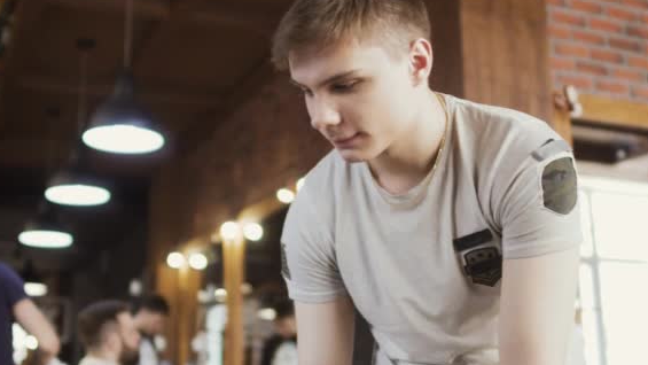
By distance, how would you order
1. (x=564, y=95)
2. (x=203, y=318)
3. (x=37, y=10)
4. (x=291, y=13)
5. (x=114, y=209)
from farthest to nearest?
(x=114, y=209), (x=203, y=318), (x=37, y=10), (x=564, y=95), (x=291, y=13)

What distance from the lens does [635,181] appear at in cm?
436

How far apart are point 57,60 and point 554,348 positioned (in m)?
5.38

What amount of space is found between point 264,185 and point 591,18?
8.28 feet

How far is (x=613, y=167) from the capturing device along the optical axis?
4.29 meters

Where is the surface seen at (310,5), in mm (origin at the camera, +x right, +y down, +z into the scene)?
(-19, -250, 1145)

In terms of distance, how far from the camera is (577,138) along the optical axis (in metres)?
4.16

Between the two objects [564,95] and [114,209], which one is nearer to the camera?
[564,95]

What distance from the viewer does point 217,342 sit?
6.48 metres

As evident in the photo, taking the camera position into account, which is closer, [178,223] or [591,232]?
[591,232]

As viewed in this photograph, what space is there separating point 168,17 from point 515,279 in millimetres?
4320

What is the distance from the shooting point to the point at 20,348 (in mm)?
14560

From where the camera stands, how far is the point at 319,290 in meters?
1.39

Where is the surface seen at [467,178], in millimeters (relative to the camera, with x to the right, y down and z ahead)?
(209, -6, 1184)

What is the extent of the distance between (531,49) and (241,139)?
3092 millimetres

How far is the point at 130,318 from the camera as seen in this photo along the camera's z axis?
4067 millimetres

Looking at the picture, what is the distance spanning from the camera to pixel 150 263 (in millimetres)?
8502

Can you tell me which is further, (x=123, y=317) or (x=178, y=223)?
(x=178, y=223)

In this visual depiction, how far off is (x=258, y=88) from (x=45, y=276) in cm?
1241

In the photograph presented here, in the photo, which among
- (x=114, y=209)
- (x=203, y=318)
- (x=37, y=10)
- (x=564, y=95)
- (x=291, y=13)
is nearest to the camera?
(x=291, y=13)

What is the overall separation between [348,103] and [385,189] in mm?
206

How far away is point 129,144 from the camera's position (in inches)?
150

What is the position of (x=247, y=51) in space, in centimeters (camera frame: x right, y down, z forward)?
(-54, -92, 568)
